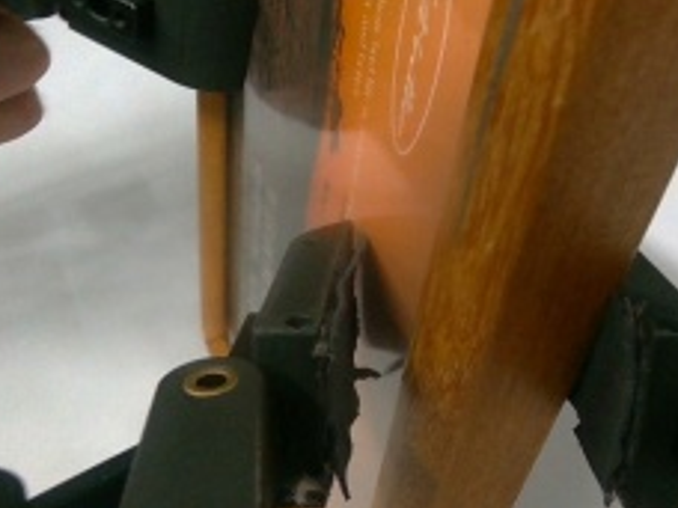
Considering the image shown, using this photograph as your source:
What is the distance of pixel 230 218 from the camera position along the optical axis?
190 mm

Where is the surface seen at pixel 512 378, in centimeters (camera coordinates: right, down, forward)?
(2.1, 1.5, 7.7)

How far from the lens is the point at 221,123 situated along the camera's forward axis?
17.5cm

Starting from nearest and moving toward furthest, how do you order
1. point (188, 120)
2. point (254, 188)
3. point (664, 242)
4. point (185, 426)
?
point (185, 426) < point (254, 188) < point (664, 242) < point (188, 120)

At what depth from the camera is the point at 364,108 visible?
0.288 ft

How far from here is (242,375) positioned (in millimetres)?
70

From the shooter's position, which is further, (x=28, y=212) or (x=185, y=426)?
(x=28, y=212)

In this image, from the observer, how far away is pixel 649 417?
7.2 centimetres

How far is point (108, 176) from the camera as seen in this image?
1.058 ft

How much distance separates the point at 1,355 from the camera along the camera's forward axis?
0.26 meters

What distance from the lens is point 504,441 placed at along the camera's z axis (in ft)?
0.28

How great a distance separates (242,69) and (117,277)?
0.16m

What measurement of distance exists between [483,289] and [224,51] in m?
0.09

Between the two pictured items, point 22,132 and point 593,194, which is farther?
point 22,132

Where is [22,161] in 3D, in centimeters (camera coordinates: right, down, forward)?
(-16.5, -4.8, 35.1)

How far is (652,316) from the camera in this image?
71mm

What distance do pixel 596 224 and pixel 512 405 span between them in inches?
1.06

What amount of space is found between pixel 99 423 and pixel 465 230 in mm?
191

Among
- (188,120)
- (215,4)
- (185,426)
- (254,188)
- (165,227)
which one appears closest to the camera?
(185,426)

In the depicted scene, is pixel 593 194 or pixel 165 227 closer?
pixel 593 194

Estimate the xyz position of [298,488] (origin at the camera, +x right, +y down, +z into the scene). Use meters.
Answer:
(-0.005, 0.028, 0.077)

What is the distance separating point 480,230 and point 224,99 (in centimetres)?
12.0

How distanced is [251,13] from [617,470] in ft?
0.35
